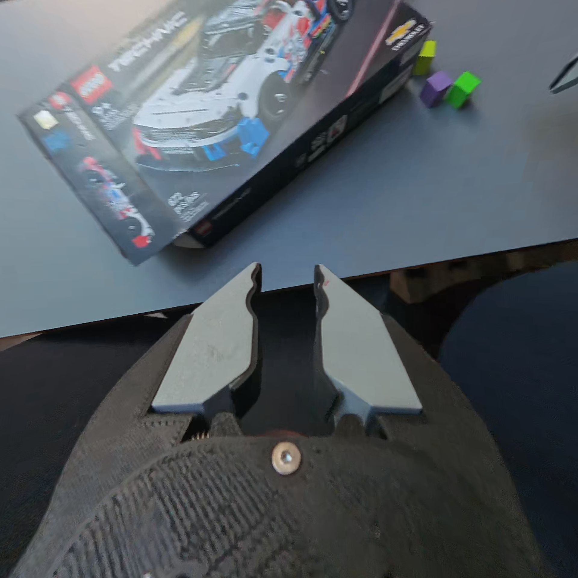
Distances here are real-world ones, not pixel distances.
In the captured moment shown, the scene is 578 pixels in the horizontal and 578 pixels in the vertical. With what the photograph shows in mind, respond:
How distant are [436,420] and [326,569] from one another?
0.040 m

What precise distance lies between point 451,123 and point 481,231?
0.165 metres

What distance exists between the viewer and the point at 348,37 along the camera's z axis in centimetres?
29.7

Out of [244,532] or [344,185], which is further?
[344,185]

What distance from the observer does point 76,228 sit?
35.9 cm

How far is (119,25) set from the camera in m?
0.404

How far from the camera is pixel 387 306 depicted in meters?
0.444

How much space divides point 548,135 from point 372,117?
244 mm

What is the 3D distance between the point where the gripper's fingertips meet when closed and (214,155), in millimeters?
215

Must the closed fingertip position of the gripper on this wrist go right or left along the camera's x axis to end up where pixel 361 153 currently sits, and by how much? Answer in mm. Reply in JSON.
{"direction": "right", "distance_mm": 105}

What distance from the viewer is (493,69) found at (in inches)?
14.03

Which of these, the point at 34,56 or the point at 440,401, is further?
the point at 34,56

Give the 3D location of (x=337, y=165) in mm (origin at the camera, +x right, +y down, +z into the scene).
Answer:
(70, -180, 352)

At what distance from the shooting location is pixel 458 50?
364 mm

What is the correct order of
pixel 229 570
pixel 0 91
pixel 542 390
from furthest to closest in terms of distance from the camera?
pixel 0 91 > pixel 542 390 > pixel 229 570

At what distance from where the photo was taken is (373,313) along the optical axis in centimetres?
9.5

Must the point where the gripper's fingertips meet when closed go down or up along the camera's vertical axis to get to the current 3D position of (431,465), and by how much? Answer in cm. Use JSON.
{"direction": "down", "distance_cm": 5.3}

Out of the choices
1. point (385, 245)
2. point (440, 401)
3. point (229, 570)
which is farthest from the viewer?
point (385, 245)

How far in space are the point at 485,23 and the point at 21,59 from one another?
744mm

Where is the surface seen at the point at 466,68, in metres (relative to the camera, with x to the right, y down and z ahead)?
(0.262, -0.327, 0.359)

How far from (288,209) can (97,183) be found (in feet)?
0.764

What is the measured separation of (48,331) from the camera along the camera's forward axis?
35.8cm

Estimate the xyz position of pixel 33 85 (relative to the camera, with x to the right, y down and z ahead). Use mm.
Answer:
(-418, -333, 397)

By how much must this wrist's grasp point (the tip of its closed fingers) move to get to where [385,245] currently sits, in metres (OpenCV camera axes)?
(0.133, -0.045, 0.181)

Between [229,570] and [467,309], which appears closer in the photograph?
[229,570]

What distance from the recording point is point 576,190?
0.327 meters

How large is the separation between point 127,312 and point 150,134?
23.3 cm
